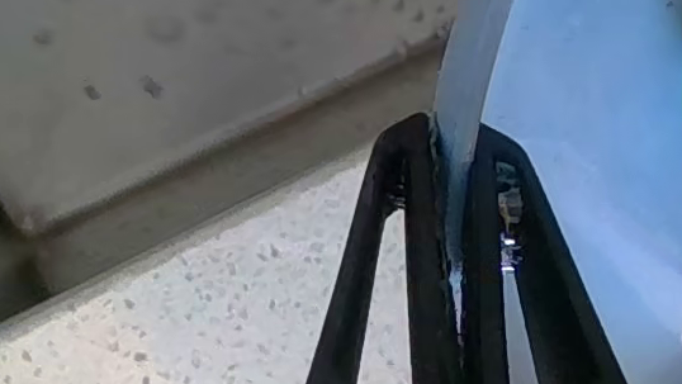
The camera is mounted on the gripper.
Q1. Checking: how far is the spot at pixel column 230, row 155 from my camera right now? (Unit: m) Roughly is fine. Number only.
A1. 0.49

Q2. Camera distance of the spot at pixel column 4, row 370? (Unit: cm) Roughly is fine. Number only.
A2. 27

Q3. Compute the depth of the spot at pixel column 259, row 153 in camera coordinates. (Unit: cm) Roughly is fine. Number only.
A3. 49

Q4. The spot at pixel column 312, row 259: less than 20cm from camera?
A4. no

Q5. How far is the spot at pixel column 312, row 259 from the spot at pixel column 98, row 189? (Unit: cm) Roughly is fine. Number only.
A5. 23

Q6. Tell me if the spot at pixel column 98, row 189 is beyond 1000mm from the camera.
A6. no

